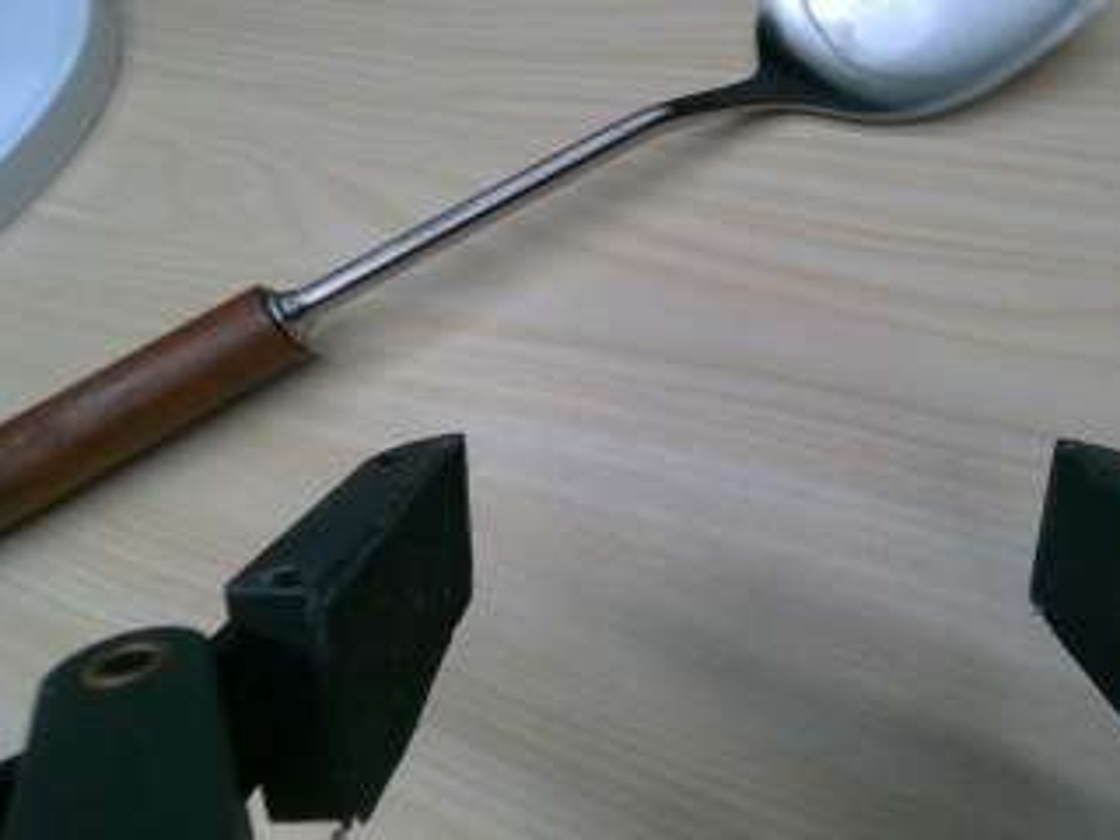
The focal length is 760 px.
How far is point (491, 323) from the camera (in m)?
0.173
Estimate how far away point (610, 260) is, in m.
0.178
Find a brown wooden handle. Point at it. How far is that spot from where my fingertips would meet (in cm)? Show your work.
Where the fingertips would meet: at (737, 478), depth ≈ 11.2 cm
Brown wooden handle: at (36, 456), depth ≈ 15.5 cm
Ahead = object depth - fingertip depth = 15.5 - 11.2 = 4.3 cm
Right of the fingertips ≈ -14.1 cm
Down from the fingertips ≈ -0.1 cm
Distance = √(ahead² + right² + down²) = √(4.3² + (-14.1)² + (-0.1)²) = 14.7 cm
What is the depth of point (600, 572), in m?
0.141
